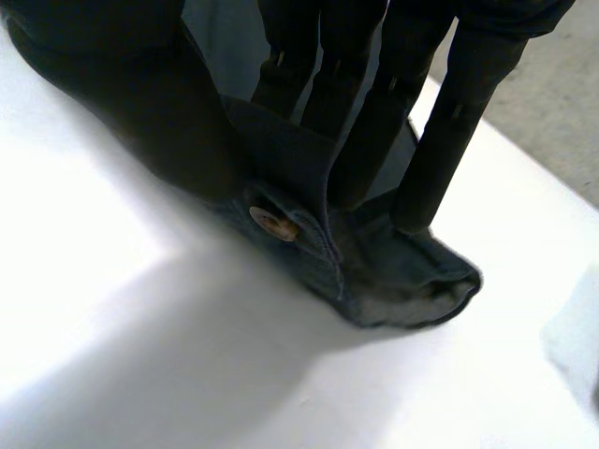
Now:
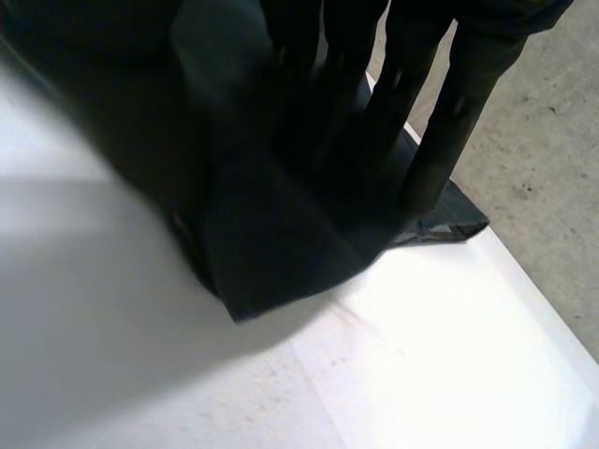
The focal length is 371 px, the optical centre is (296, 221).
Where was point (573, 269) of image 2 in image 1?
[574, 138]
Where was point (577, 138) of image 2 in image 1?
out of view
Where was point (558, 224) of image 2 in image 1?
[550, 96]
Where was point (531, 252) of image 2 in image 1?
[529, 132]
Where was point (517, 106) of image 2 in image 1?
out of view
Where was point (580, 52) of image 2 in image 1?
out of view
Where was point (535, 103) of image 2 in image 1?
out of view
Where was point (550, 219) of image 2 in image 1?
[542, 93]
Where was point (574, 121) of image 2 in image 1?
out of view
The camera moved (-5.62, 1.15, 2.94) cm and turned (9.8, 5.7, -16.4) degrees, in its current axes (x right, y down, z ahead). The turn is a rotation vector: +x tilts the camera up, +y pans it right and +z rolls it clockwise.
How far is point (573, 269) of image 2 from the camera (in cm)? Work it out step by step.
Same point in image 1: (574, 138)
Lens distortion: small
Without the rotation = (574, 138) rotated by (-9.8, -5.7, 16.4) degrees = (522, 276)
Parallax in x = 522 - 573 = -51 px
Pixels from centre = 522 - 296 = 226 px
Depth = (focal length * move right - pixels from centre * move ahead) / parallax = (371 * (-5.62) - 226 * 2.94) / (-51) = (-2085.02 - 664.44) / (-51) = -2749.46 / (-51) = 53.9 cm
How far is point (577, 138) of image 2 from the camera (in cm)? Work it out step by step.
Same point in image 1: out of view, so can't triangulate
Estimated depth: about 51.9 cm
